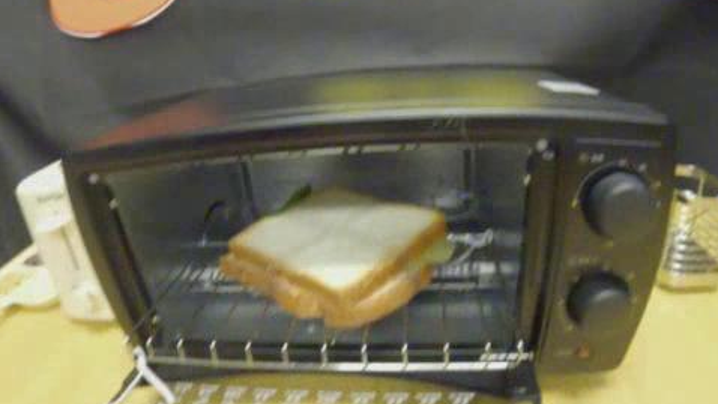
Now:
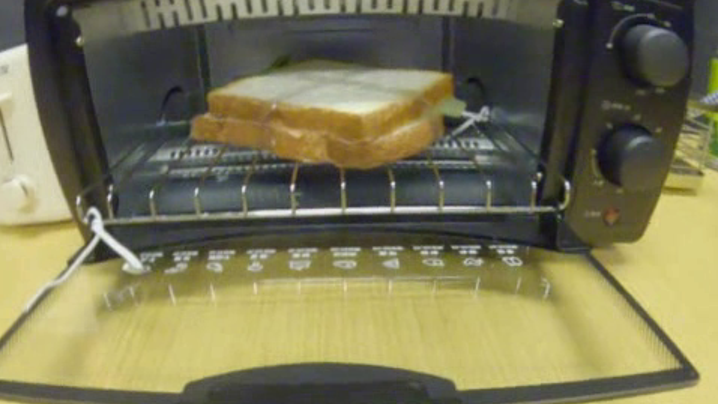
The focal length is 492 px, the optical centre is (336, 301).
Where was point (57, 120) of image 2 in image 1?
[103, 266]
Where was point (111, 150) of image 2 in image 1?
[154, 283]
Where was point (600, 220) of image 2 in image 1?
[571, 356]
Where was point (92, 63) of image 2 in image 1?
[128, 219]
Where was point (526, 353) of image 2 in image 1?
out of view
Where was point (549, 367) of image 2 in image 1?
out of view
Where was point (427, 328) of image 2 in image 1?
out of view
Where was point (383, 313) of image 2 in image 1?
out of view
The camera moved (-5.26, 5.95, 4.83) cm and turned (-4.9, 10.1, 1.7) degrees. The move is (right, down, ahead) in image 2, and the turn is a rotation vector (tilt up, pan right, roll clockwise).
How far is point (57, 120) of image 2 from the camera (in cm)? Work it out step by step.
Same point in image 1: (103, 266)
Lens distortion: too large to triangulate
Depth ≈ 19.6 cm
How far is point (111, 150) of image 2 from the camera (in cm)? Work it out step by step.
Same point in image 1: (154, 283)
Lens distortion: too large to triangulate
Depth ≈ 23.4 cm
